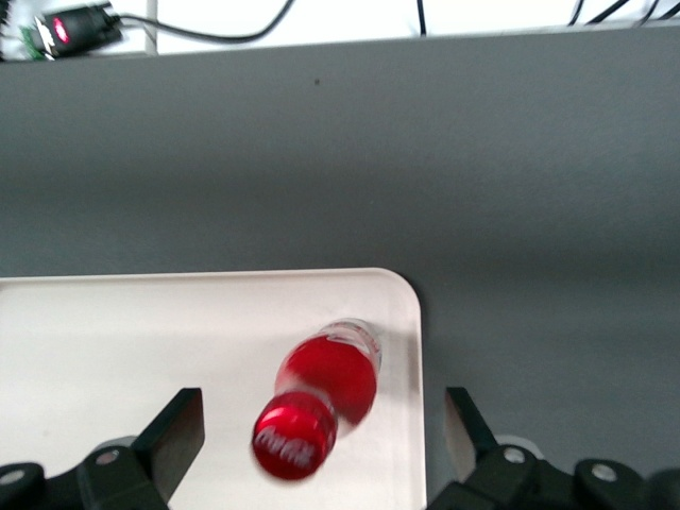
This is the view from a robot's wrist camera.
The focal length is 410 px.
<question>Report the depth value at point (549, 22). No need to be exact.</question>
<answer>0.33 metres</answer>
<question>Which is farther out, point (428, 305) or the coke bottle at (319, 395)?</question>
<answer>point (428, 305)</answer>
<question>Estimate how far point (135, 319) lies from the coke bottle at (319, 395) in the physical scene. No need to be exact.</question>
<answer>0.22 metres</answer>
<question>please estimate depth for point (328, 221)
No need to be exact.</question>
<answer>0.32 metres</answer>
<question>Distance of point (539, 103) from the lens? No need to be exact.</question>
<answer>0.32 metres</answer>
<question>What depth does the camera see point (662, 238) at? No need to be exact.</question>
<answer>0.30 metres</answer>
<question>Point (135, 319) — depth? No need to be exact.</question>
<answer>0.33 metres</answer>
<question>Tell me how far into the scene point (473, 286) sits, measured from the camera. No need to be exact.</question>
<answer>0.31 metres</answer>
